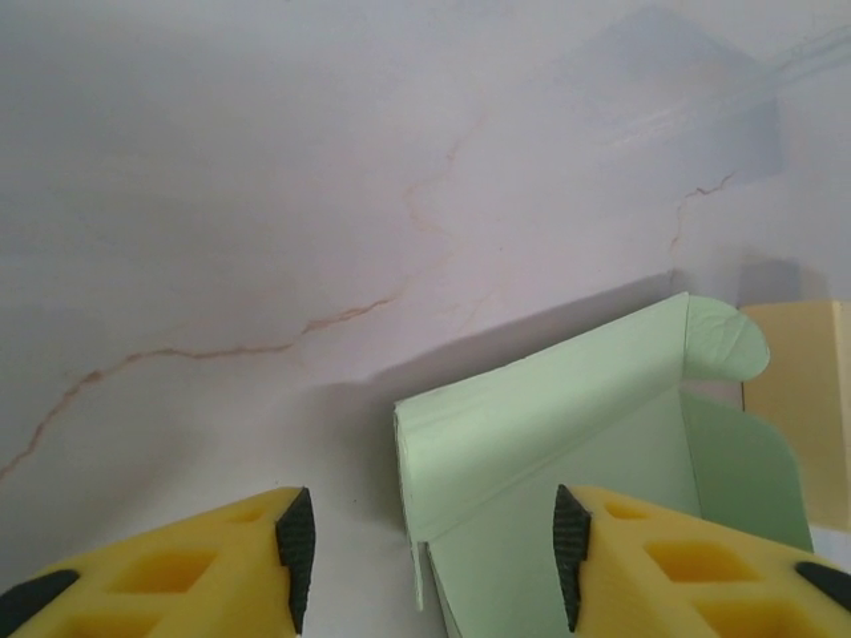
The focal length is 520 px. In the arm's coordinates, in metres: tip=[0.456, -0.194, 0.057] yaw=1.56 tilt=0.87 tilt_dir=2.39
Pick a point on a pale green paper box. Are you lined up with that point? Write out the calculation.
Pale green paper box: pixel (592, 411)
Spot straight below the gripper: (334, 486)
Error right in the image ≈ 0.101 m
Error up in the image ≈ 0.014 m
Image right, in the arm's axes = (cos(yaw), sin(yaw)) = (cos(1.56), sin(1.56)) = (0.011, 1.000)
Image up, in the arm's axes = (-sin(yaw), cos(yaw)) = (-1.000, 0.011)
Move = error right × image right + error up × image up = 0.101 × (0.011, 1.000) + 0.014 × (-1.000, 0.011) = (-0.013, 0.101) m
Target = tip + move = (0.456, -0.194) + (-0.013, 0.101) = (0.443, -0.093) m
Distance to move = √((-0.013)² + 0.101²) = 0.102 m
Lined up (within 0.02 m)? 0.102 ≥ 0.02, so no
